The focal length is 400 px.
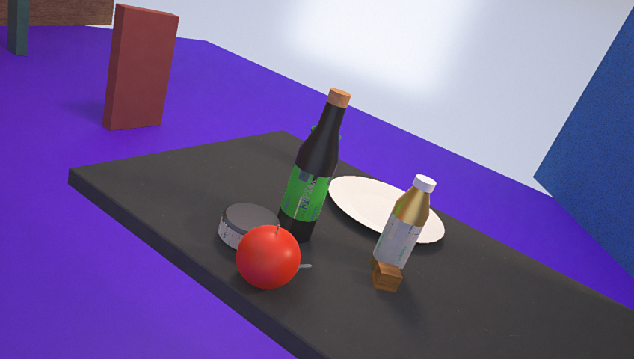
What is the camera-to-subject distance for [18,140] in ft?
6.746

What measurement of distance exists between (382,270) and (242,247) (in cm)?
20.8

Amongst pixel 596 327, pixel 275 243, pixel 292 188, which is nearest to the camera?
pixel 275 243

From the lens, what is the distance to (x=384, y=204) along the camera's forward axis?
0.836 m

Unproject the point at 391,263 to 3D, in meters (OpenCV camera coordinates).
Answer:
(0.110, 0.125, 0.596)

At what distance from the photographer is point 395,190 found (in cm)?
89.5

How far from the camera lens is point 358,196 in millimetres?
831

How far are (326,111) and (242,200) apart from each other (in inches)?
8.90

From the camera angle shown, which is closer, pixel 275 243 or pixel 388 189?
pixel 275 243

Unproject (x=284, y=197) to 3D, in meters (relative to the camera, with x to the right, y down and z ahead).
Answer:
(-0.049, 0.026, 0.600)

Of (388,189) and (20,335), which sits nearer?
(388,189)

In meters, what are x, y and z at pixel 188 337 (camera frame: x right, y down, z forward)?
(-0.423, 0.518, 1.317)

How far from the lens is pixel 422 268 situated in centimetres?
66.0

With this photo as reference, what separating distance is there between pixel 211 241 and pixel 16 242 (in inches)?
51.55

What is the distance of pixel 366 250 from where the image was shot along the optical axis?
655 mm

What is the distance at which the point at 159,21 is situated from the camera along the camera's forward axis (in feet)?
7.920

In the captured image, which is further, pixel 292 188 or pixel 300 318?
pixel 292 188

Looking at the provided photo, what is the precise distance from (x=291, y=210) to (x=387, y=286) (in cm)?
17.3

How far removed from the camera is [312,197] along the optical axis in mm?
576

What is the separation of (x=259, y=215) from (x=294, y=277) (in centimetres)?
10.6

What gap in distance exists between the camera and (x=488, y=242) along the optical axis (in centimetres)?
84.0

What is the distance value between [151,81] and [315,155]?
2.348 meters

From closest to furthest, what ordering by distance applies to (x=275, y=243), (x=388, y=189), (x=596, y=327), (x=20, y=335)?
(x=275, y=243) → (x=596, y=327) → (x=388, y=189) → (x=20, y=335)
